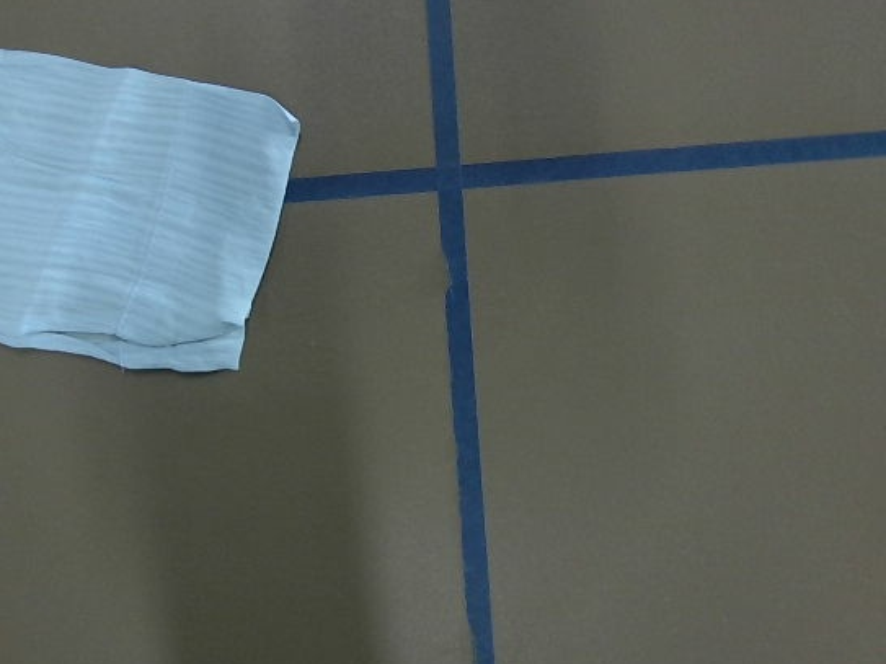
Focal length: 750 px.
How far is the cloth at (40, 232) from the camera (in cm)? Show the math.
Actual size ≈ 12.3 cm
Opposite edges: (20, 346), (73, 60)
Size in pixels = √((73 - 20)² + (346 - 60)²) = 291 px
Distance = focal length · actual size / size in pixels = 750 · 12.3 / 291 = 31.7 cm
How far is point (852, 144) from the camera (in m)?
0.299
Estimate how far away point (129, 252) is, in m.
0.314
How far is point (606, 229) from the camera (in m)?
0.305
